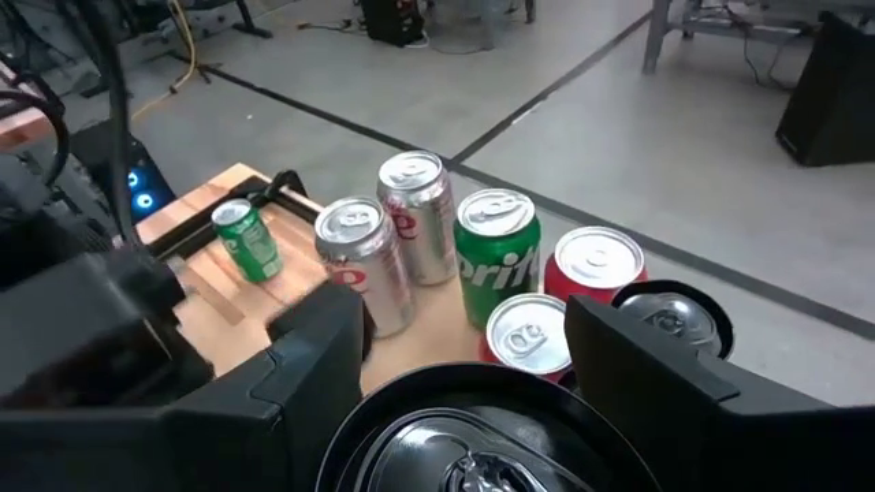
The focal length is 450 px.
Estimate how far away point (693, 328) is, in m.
0.206
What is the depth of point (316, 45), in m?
4.135
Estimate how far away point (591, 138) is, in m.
2.345
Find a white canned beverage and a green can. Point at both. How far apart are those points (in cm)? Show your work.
White canned beverage: at (357, 239), depth ≈ 35.2 cm
Green can: at (496, 227), depth ≈ 33.2 cm
Offset in the image plane ≈ 10.8 cm
Depth offset = 35.2 - 33.2 = 2.0 cm
Distance = √(offset in the image plane² + depth offset²) = √(10.8² + 2.0²) = 11.0 cm
